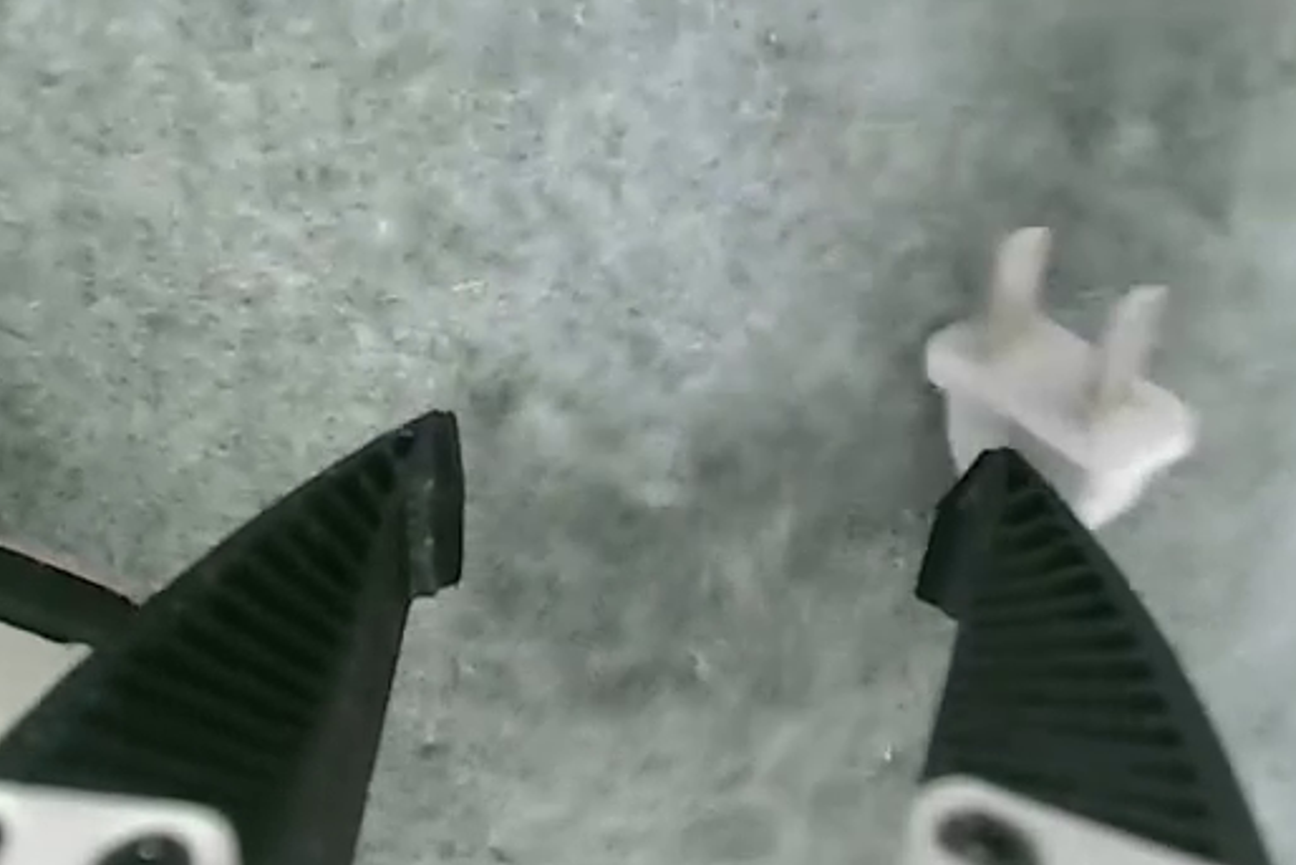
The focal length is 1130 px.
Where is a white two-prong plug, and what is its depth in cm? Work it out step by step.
Pixel: (1052, 387)
Edges: (952, 325), (1194, 444)
Apparent span = sqrt((1194 - 952)^2 + (444 - 325)^2) = 270 px
Physical span ≈ 2.8 cm
Depth = focal length * physical span / apparent span = 1130 * 2.8 / 270 = 11.7 cm
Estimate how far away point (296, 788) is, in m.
0.08
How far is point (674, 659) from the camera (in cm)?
15.1
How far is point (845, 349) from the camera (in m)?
0.13
